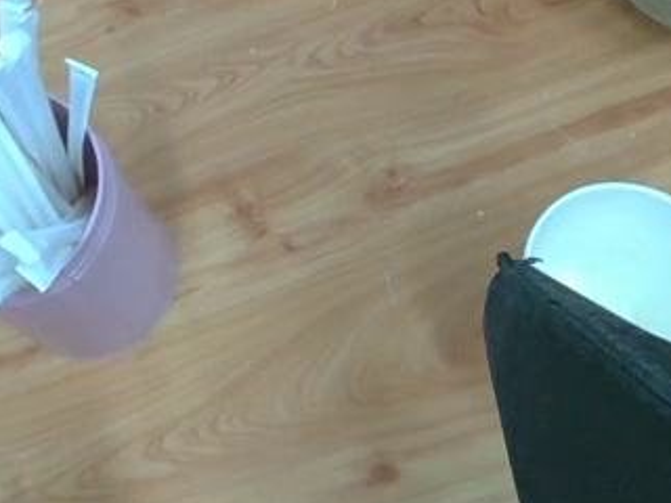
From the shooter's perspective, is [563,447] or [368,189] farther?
[368,189]

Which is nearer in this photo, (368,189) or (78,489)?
(78,489)

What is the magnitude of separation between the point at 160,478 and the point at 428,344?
171mm

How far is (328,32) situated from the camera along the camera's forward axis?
59.8cm

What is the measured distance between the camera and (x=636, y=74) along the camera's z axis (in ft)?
1.895

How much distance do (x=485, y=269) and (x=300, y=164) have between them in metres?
0.129

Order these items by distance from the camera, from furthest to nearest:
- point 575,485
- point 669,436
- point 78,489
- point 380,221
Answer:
point 380,221
point 78,489
point 575,485
point 669,436

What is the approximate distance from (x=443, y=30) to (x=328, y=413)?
0.844 ft

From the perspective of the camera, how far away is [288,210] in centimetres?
56.2

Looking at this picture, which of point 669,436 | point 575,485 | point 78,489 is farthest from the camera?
point 78,489

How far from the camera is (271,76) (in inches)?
23.25

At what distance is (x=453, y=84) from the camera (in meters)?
0.582

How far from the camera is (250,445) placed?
52.3cm

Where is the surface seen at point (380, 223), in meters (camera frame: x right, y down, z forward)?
(0.026, -0.018, 0.558)

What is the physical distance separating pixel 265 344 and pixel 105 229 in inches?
5.97

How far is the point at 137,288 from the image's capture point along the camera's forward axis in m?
0.487

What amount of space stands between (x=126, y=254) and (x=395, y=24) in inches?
10.07

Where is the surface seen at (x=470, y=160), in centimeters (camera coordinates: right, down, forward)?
(8.1, -5.7, 56.7)

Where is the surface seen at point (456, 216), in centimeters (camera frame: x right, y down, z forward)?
(7.1, -2.2, 55.7)

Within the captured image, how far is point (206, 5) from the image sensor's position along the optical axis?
1.999 ft

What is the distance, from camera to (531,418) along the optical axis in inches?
5.24

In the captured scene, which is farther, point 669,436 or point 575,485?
point 575,485
